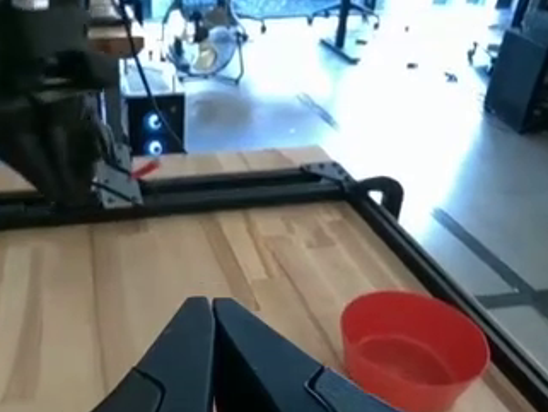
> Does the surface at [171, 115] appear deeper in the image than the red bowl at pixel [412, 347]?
yes
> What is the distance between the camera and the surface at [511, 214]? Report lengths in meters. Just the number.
2.711
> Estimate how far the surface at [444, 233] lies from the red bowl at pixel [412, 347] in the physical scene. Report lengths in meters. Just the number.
2.032
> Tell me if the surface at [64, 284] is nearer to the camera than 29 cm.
no
